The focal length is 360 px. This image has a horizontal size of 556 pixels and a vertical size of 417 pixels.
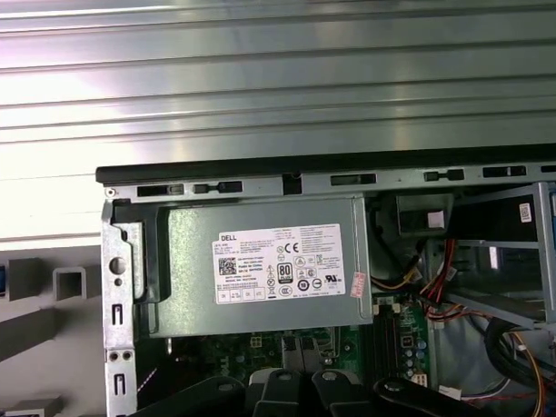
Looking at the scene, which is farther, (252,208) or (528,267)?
(528,267)

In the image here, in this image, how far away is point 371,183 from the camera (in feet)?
0.691

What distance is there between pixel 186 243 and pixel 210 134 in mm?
196

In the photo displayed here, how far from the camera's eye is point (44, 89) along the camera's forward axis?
1.243 feet

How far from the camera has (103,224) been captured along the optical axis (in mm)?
199

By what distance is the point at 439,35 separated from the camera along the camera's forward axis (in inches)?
15.63

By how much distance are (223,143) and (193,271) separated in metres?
0.199

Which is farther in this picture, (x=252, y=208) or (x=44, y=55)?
(x=44, y=55)

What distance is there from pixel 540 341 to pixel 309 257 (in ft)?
1.045

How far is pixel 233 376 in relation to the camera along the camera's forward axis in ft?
1.109

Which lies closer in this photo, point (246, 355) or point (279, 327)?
point (279, 327)

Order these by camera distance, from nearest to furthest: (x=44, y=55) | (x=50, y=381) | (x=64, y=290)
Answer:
(x=64, y=290), (x=50, y=381), (x=44, y=55)

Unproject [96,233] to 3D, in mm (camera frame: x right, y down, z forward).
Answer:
(-188, 25, 369)

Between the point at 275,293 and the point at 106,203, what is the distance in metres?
0.111

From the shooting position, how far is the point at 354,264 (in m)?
0.216

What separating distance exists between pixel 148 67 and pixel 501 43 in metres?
0.388

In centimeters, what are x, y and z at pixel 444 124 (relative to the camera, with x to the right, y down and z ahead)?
(18.1, -9.2, 39.0)

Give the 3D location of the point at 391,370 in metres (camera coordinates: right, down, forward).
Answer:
(0.110, 0.157, 0.344)

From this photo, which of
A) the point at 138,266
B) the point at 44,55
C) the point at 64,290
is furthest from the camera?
the point at 44,55

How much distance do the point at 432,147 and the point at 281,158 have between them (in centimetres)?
24.7

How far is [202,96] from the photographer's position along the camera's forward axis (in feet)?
1.259

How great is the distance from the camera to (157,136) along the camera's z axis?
37.9 cm

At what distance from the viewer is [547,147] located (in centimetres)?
21.4
